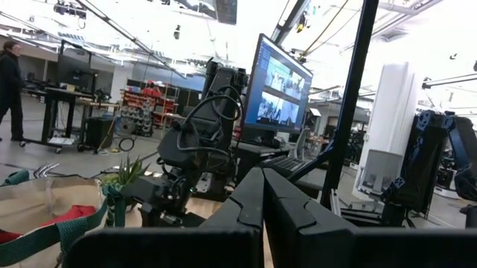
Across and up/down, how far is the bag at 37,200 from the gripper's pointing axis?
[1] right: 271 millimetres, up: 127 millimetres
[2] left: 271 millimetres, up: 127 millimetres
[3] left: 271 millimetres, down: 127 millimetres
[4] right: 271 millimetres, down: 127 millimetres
3
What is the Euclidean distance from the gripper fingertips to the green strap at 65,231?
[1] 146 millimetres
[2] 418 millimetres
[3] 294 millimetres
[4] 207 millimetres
4
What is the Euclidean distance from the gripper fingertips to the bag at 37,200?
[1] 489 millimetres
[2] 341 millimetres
2
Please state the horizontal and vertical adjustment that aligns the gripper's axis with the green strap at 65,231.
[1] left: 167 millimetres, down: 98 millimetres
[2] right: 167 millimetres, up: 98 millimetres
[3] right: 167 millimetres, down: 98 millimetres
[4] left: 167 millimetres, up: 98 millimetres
1
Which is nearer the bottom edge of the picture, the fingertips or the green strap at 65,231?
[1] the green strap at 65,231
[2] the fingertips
1
